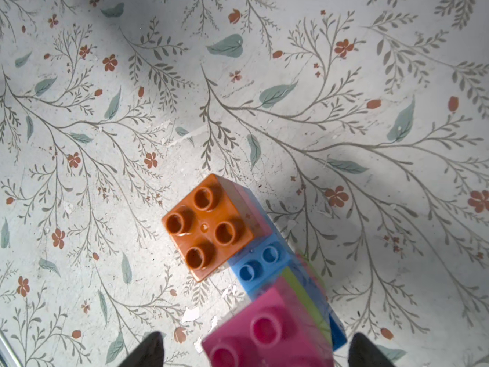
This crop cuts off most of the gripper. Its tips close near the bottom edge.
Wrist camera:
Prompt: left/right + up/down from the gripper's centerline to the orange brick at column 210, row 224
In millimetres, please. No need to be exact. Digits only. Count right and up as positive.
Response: -20, 36

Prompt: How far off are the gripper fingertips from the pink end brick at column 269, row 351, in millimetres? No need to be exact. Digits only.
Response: 25

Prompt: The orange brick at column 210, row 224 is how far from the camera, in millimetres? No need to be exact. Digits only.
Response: 102

